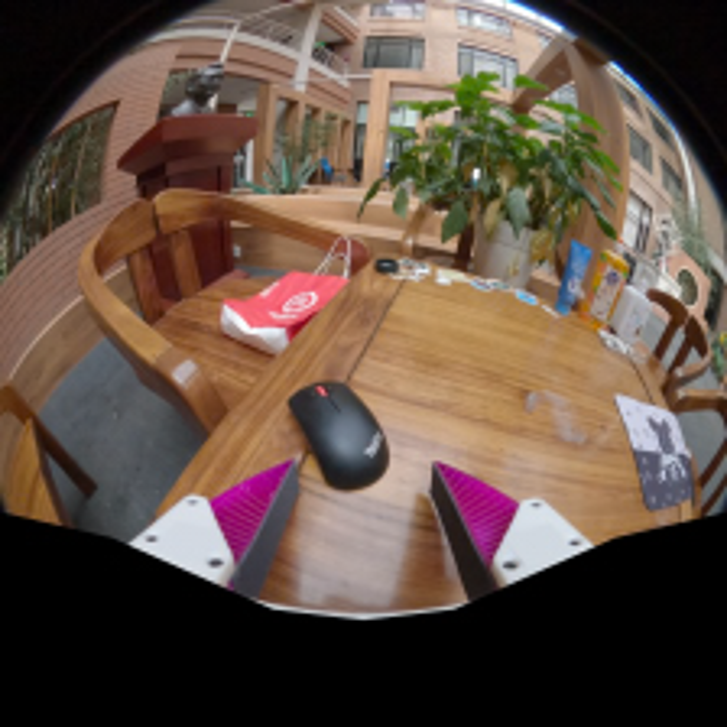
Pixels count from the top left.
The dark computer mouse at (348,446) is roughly 5.1 cm across.
